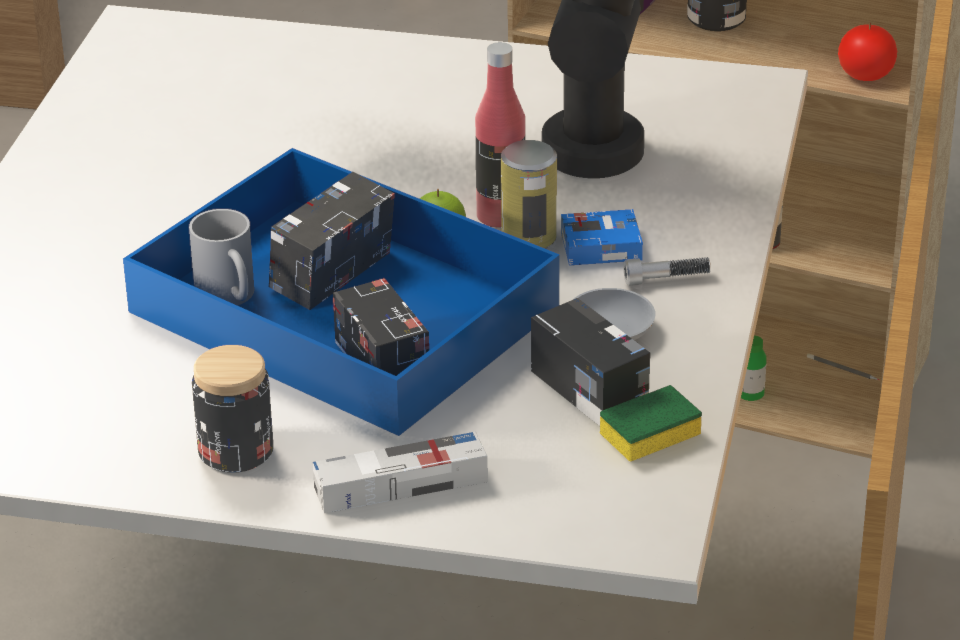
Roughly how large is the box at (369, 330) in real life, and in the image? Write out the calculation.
Physical size: about 9.3 cm
Edge pixels: (343, 352), (404, 302)
Size in pixels = sqrt((404 - 343)^2 + (352 - 302)^2) = 79 px
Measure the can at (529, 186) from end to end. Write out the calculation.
Physical size: about 12.0 cm
Edge pixels: (529, 140), (529, 241)
Size in pixels = 241 - 140 = 101 px
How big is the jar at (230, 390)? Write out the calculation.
Physical size: about 13.5 cm
Edge pixels: (227, 345), (236, 471)
Size in pixels = sqrt((236 - 227)^2 + (471 - 345)^2) = 126 px
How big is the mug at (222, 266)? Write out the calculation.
Physical size: about 10.8 cm
Edge pixels: (218, 209), (225, 300)
Size in pixels = sqrt((225 - 218)^2 + (300 - 209)^2) = 91 px
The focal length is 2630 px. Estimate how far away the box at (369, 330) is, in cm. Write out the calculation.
Distance = focal length * physical size / size in pixels = 2630 * 9.3 / 79 = 309.6 cm
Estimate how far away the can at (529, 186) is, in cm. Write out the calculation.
Distance = focal length * physical size / size in pixels = 2630 * 12.0 / 101 = 312.5 cm
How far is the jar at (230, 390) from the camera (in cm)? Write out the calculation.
Distance = focal length * physical size / size in pixels = 2630 * 13.5 / 126 = 281.8 cm
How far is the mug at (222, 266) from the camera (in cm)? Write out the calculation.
Distance = focal length * physical size / size in pixels = 2630 * 10.8 / 91 = 312.1 cm
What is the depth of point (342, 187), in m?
3.085
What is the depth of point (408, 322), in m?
2.900
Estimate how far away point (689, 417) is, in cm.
282.3
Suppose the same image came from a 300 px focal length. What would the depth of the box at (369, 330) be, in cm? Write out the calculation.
Distance = focal length * physical size / size in pixels = 300 * 9.3 / 79 = 35.3 cm
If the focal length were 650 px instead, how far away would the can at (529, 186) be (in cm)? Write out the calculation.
Distance = focal length * physical size / size in pixels = 650 * 12.0 / 101 = 77.2 cm
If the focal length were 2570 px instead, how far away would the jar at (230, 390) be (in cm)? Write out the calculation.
Distance = focal length * physical size / size in pixels = 2570 * 13.5 / 126 = 275.4 cm
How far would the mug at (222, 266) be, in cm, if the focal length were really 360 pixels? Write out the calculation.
Distance = focal length * physical size / size in pixels = 360 * 10.8 / 91 = 42.7 cm
